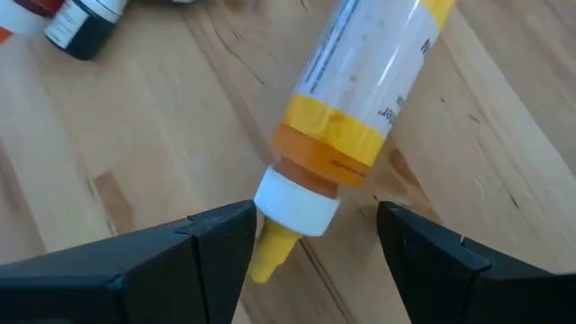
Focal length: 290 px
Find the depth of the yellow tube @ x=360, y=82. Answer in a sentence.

I'd say 8.3 cm.

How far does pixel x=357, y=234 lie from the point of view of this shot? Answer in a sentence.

The camera is 11.5 cm from pixel x=357, y=234.

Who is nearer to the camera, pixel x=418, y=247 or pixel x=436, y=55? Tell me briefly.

Should be pixel x=418, y=247.

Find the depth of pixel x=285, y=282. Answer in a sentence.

I'd say 12.1 cm.

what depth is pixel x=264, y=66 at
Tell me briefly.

12.6 cm from the camera.

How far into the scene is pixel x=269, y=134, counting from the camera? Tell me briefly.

12.4 cm.

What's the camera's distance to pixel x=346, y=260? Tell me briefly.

About 11.6 cm from the camera.

